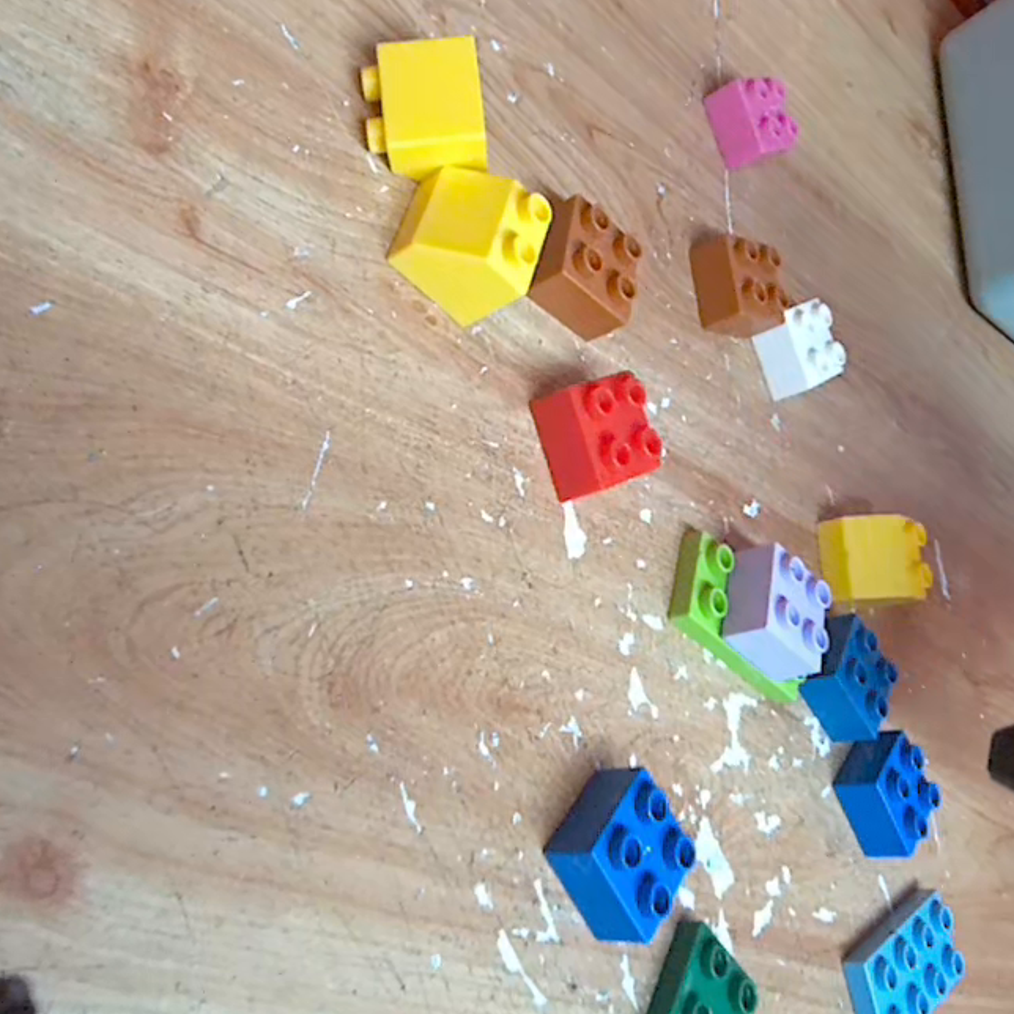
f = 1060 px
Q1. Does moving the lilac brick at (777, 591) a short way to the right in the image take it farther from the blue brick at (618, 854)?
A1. yes

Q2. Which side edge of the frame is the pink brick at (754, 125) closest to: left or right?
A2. right

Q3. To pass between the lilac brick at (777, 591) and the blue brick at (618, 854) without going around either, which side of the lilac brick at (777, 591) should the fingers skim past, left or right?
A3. left

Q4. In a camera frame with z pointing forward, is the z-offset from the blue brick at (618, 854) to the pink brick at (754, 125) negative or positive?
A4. positive

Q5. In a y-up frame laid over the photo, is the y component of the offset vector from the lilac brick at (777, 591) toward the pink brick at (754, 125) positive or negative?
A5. positive

